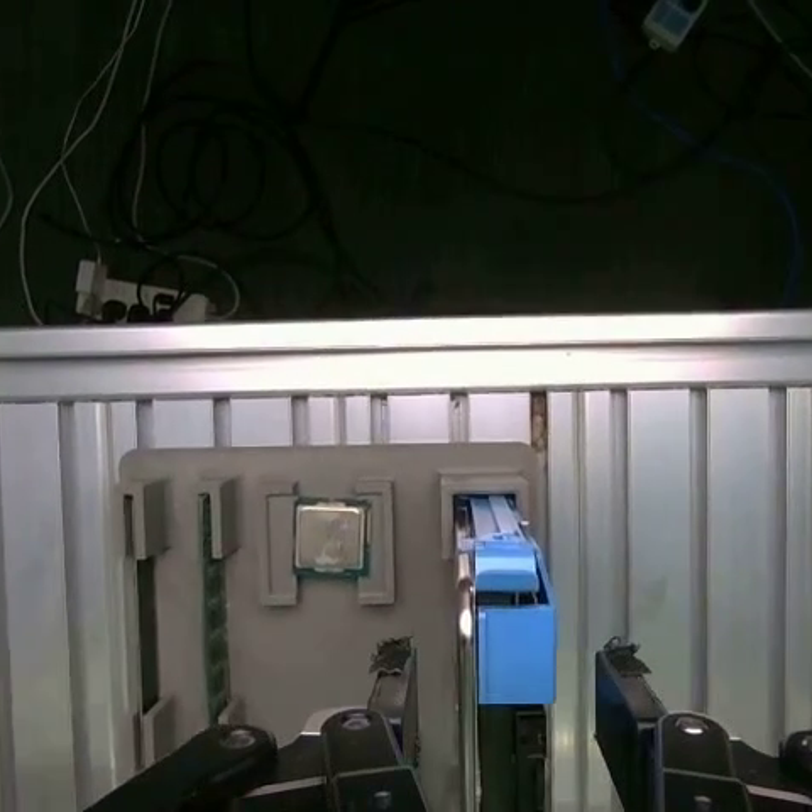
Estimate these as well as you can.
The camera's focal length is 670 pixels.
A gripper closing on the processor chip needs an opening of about 3.3 cm.
